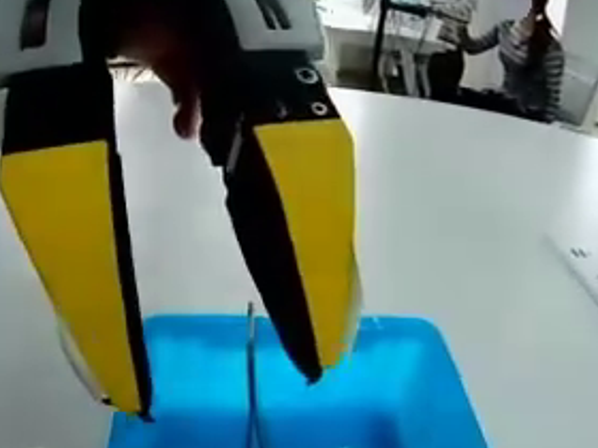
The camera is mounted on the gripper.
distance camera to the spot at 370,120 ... 60.4 centimetres
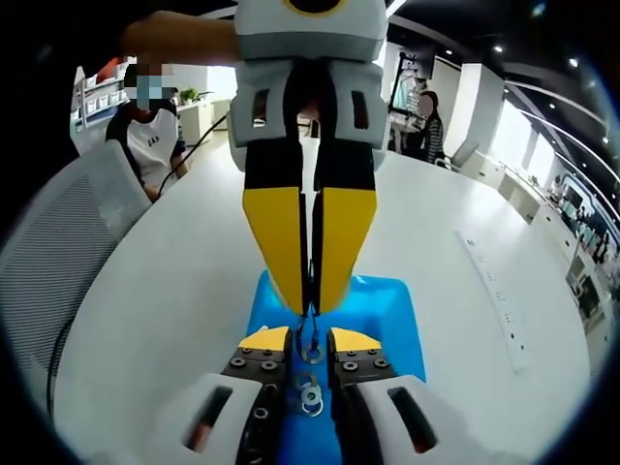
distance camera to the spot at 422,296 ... 21.2 centimetres
